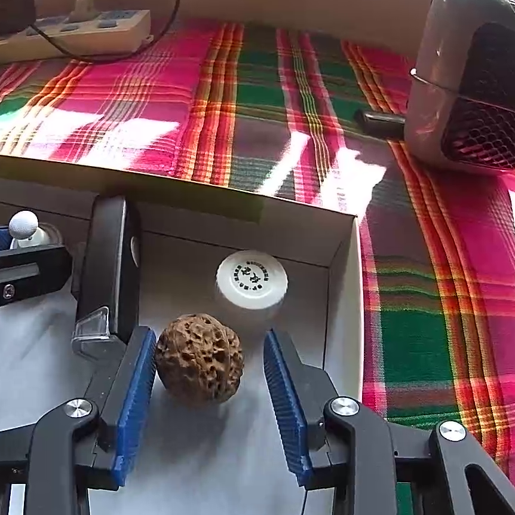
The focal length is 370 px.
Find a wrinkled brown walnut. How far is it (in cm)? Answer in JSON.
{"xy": [197, 352], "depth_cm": 11.0}
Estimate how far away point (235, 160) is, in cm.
20.7
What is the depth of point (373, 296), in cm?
15.3
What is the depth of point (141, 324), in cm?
14.1
